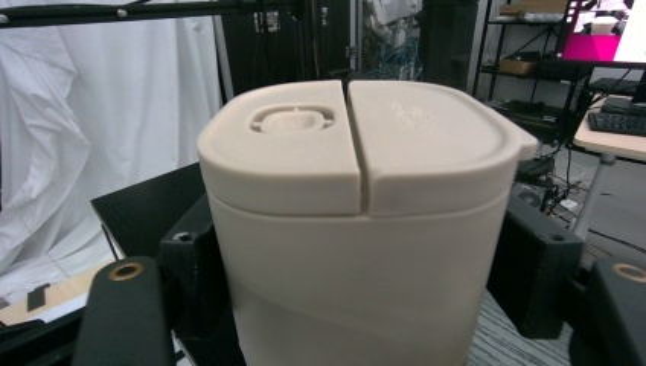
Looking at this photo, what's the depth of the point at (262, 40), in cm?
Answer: about 184.6 centimetres
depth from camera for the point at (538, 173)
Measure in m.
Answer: about 1.382 metres
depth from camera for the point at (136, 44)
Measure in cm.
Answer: about 149.1 centimetres
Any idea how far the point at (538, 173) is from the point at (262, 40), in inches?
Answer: about 60.0 inches
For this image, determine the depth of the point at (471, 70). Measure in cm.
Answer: about 275.6 centimetres
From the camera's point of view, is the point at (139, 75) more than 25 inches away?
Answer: yes
